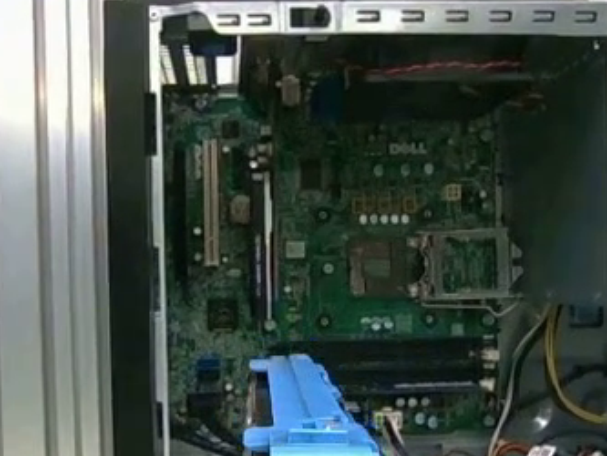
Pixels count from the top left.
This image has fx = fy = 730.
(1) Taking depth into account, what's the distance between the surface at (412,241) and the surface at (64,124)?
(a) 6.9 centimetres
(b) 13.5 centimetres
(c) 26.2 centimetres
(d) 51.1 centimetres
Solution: c
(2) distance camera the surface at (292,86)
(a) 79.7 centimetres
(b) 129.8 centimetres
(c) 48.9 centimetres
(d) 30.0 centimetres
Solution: c
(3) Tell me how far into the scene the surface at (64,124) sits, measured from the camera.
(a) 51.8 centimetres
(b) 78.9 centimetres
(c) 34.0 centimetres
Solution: a
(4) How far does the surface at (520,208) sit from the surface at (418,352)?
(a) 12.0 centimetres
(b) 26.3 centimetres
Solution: a
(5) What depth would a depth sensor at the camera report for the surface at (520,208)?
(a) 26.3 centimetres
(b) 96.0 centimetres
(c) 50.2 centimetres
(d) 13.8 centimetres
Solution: c
